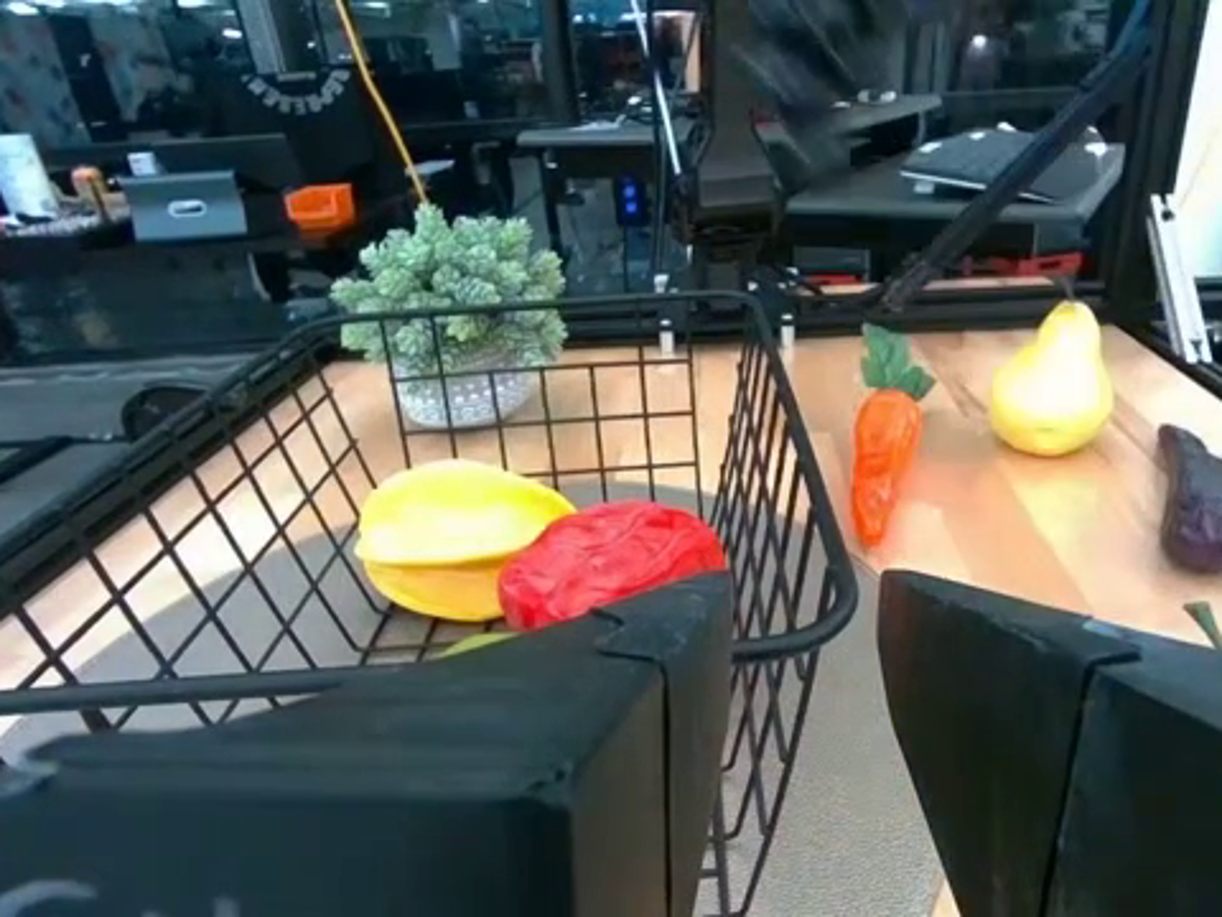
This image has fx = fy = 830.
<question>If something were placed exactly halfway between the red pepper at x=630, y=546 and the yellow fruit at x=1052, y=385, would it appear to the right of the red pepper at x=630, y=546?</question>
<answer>yes</answer>
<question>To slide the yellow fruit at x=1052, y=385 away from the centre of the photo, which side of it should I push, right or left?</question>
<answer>left</answer>
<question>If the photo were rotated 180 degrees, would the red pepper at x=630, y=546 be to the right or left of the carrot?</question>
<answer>right</answer>
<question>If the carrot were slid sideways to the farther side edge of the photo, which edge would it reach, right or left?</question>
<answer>left</answer>
